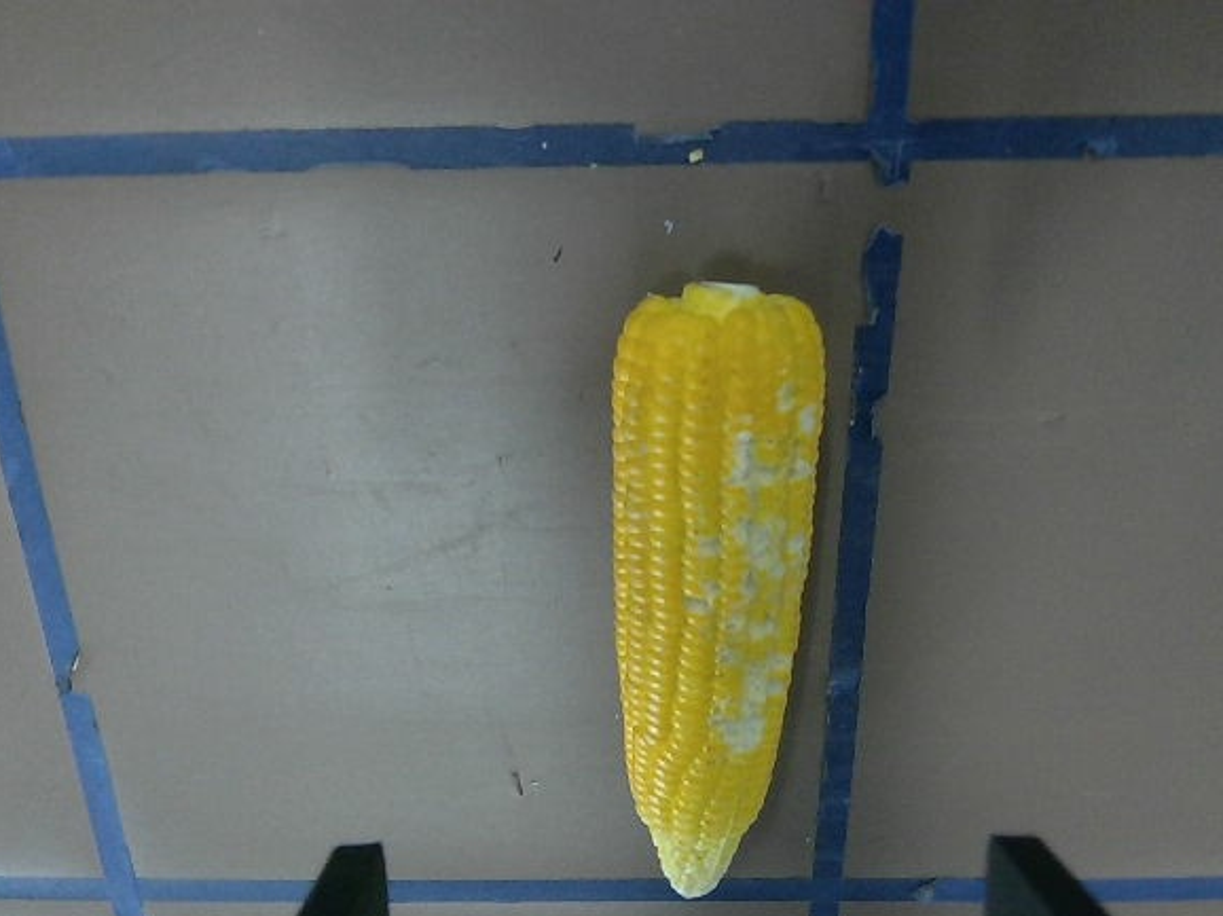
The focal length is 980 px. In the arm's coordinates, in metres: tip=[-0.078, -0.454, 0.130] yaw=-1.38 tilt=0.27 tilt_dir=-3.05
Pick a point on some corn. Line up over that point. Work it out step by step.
Corn: at (716, 392)
Where the gripper would land: (660, 605)
Gap right in the picture ≈ 0.013 m
Gap up in the picture ≈ 0.055 m
Picture right, in the arm's axes = (cos(yaw), sin(yaw)) = (cos(-1.38), sin(-1.38)) = (0.190, -0.982)
Picture up, in the arm's axes = (-sin(yaw), cos(yaw)) = (0.982, 0.190)
Move = gap right × picture right + gap up × picture up = 0.013 × (0.190, -0.982) + 0.055 × (0.982, 0.190) = (0.056, -0.002) m
Goal = tip + move = (-0.078, -0.454) + (0.056, -0.002) = (-0.022, -0.456) m
Length of the move = √(0.056² + (-0.002)²) = 0.056 m
Lined up already (within 0.02 m)? 0.056 ≥ 0.02, so no
